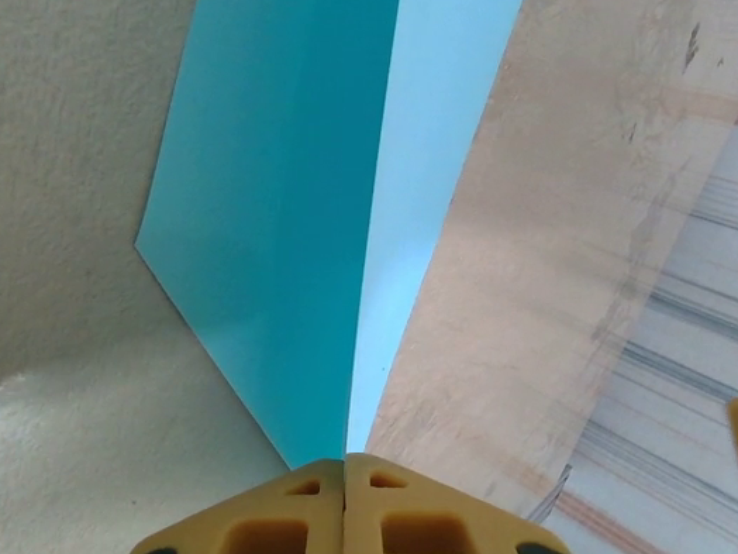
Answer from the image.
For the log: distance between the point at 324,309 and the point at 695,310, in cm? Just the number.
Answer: 68.0
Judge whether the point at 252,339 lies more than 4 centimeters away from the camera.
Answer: Yes
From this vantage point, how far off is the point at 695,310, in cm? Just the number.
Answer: 65.5
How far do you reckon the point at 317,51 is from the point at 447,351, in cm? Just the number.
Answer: 15.6
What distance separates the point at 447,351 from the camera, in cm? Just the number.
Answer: 22.1
